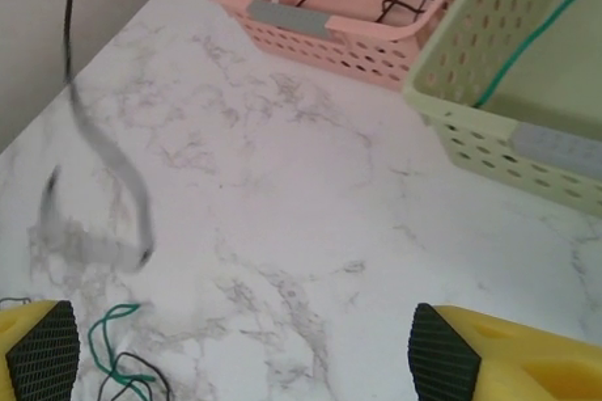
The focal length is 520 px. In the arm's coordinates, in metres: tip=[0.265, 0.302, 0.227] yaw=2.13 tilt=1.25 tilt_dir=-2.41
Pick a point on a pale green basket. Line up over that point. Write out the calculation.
Pale green basket: pixel (583, 87)
Going straight down, the gripper lands: below the image
Gap right in the image: about 0.125 m
Gap up in the image: about 0.194 m
Image right, in the arm's axes = (cos(yaw), sin(yaw)) = (cos(2.13), sin(2.13)) = (-0.531, 0.848)
Image up, in the arm's axes = (-sin(yaw), cos(yaw)) = (-0.848, -0.531)
Move = gap right * image right + gap up * image up = 0.125 * (-0.531, 0.848) + 0.194 * (-0.848, -0.531) = (-0.231, 0.003) m
New position = tip + move = (0.265, 0.302) + (-0.231, 0.003) = (0.034, 0.305) m
Length of the move = sqrt((-0.231)^2 + 0.003^2) = 0.231 m
Lined up before the move (within 0.02 m)? 0.231 >= 0.02, so no
